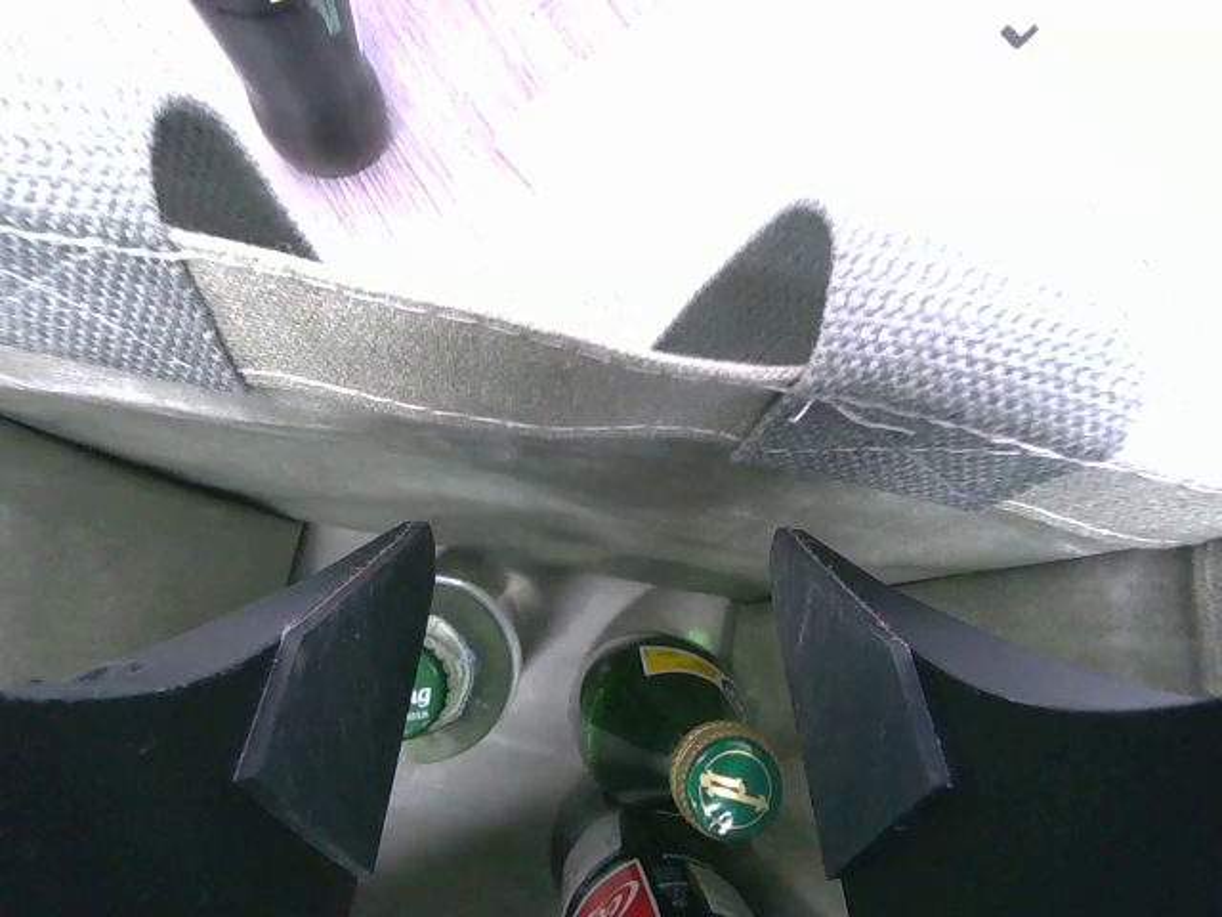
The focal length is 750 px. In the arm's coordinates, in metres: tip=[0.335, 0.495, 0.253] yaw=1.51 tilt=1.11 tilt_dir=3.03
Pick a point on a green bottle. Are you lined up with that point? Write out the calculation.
Green bottle: pixel (697, 736)
Spot straight below the gripper: (553, 600)
Gap right in the picture ≈ 0.032 m
Gap up in the picture ≈ -0.042 m
Picture right, in the arm's axes = (cos(yaw), sin(yaw)) = (cos(1.51), sin(1.51)) = (0.061, 0.998)
Picture up, in the arm's axes = (-sin(yaw), cos(yaw)) = (-0.998, 0.061)
Move = gap right * picture right + gap up * picture up = 0.032 * (0.061, 0.998) + (-0.042) * (-0.998, 0.061) = (0.044, 0.029) m
New position = tip + move = (0.335, 0.495) + (0.044, 0.029) = (0.379, 0.524) m
Length of the move = sqrt(0.044^2 + 0.029^2) = 0.053 m
Lined up (within 0.02 m)? 0.053 >= 0.02, so no
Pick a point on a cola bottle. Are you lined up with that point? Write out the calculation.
Cola bottle: pixel (631, 883)
Spot straight below the gripper: (553, 600)
Gap right in the picture ≈ 0.020 m
Gap up in the picture ≈ -0.089 m
Picture right, in the arm's axes = (cos(yaw), sin(yaw)) = (cos(1.51), sin(1.51)) = (0.061, 0.998)
Picture up, in the arm's axes = (-sin(yaw), cos(yaw)) = (-0.998, 0.061)
Move = gap right * picture right + gap up * picture up = 0.020 * (0.061, 0.998) + (-0.089) * (-0.998, 0.061) = (0.090, 0.015) m
New position = tip + move = (0.335, 0.495) + (0.090, 0.015) = (0.425, 0.510) m
Length of the move = sqrt(0.090^2 + 0.015^2) = 0.091 m
Lined up (within 0.02 m)? 0.091 >= 0.02, so no
